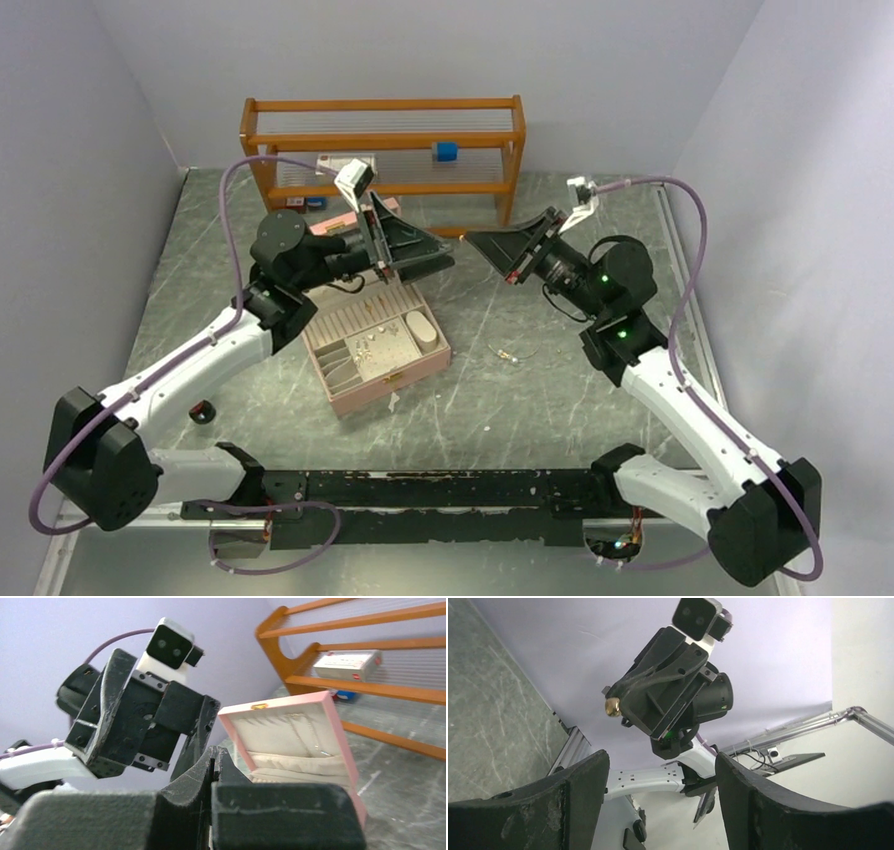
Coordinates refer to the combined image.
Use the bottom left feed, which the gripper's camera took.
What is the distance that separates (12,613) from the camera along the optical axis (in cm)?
57.1

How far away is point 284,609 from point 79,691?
1.574ft

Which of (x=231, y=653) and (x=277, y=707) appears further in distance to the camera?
(x=231, y=653)

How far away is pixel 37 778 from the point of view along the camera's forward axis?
14.66 inches

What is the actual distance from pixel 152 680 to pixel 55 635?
57.4cm

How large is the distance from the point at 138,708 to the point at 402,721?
54.2cm

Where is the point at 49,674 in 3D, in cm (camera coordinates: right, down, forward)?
(-49.1, -13.6, 62.5)

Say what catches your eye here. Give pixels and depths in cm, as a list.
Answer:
- small gold clasp (258, 706): 39.8 cm

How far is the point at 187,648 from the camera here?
24.5 cm

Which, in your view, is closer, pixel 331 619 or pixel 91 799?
pixel 91 799

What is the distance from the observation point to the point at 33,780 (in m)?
0.376

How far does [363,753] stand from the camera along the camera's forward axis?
1.626 ft

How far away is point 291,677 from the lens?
584 mm

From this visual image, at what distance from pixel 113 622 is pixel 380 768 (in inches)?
29.87

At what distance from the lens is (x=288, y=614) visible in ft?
1.749

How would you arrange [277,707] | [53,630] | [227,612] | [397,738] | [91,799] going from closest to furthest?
[91,799] → [277,707] → [397,738] → [53,630] → [227,612]

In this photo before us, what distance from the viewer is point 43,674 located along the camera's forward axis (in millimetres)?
620

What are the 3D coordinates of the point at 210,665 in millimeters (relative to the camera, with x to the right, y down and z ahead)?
(-57, -200, 788)
